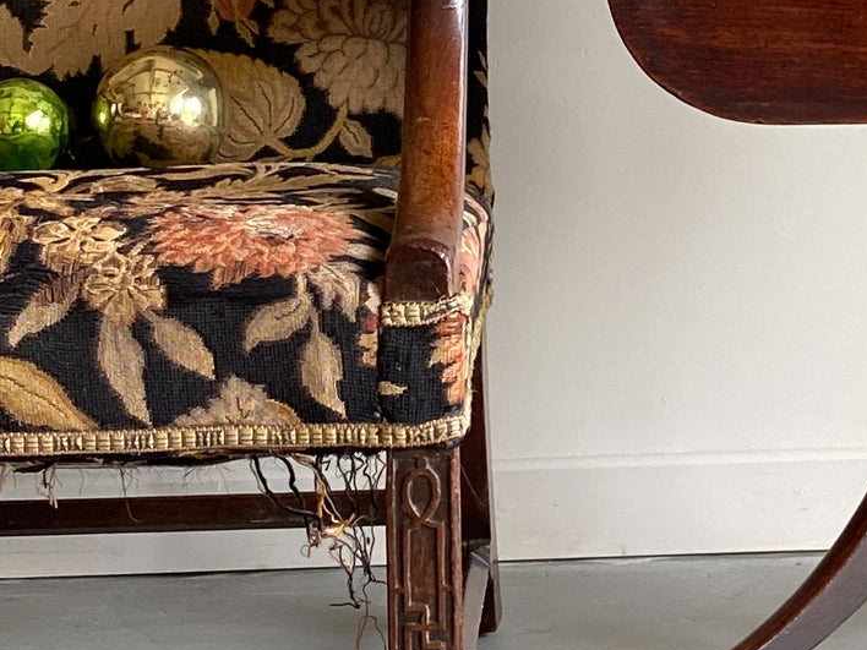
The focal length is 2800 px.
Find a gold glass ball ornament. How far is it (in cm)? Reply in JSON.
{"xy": [159, 109], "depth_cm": 230.7}
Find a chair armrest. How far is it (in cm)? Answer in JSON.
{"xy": [434, 82], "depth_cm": 208.7}
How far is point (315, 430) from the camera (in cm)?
194.8
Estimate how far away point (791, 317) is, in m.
2.776
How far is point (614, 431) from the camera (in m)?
2.772
